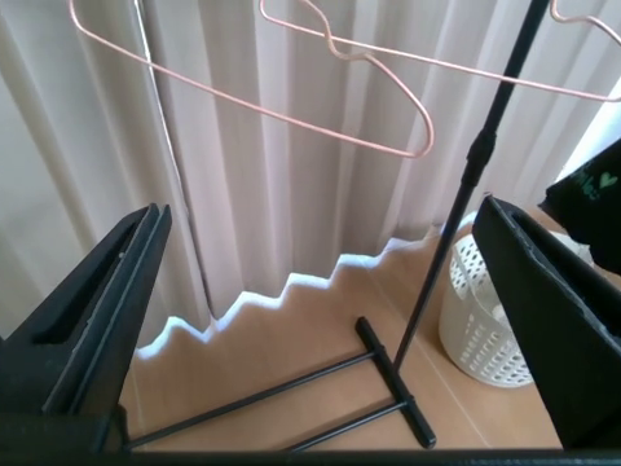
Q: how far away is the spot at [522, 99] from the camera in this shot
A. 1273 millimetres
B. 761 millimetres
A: A
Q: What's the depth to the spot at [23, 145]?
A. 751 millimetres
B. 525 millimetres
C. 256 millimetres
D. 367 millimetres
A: A
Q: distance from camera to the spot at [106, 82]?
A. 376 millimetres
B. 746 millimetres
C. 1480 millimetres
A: B
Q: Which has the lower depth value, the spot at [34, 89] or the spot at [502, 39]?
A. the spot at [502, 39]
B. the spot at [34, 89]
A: B
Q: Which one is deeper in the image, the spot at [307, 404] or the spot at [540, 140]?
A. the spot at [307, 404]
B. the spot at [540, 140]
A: B
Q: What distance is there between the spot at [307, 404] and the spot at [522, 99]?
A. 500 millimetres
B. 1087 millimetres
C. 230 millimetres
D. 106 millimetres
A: B
